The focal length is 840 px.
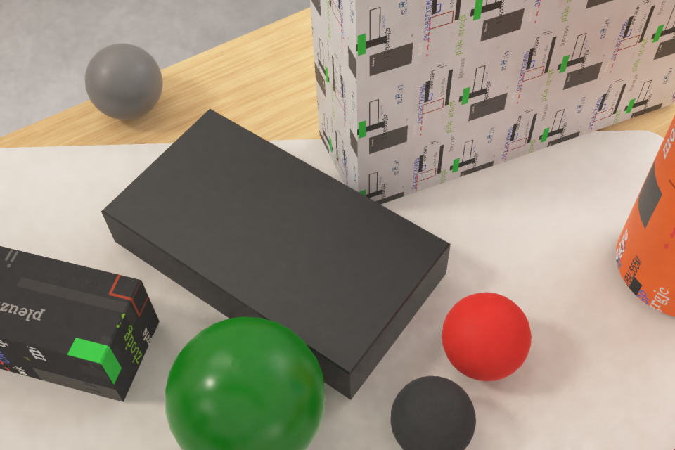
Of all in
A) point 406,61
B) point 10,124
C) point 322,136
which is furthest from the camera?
point 10,124

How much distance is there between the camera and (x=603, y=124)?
0.467 metres

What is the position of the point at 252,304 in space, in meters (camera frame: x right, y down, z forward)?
(-0.038, 0.036, 0.381)

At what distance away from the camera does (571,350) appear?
39.6 cm

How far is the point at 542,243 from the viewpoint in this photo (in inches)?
16.90

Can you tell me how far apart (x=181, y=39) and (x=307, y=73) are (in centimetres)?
94.7

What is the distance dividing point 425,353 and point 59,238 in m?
0.199

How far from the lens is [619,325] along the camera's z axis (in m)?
0.402

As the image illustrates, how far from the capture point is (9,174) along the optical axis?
464 mm

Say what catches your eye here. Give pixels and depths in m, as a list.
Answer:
- ball (486, 336): 0.359 m

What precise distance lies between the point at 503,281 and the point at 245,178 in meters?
0.139

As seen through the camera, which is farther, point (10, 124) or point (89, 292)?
point (10, 124)

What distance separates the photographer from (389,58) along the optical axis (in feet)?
1.173

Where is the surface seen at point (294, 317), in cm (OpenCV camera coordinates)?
(-1.9, 4.1, 37.7)

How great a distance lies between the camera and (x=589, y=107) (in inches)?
17.65

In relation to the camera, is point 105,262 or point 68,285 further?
point 105,262

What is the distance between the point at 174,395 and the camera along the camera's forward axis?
0.332 m

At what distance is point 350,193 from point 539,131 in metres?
0.112
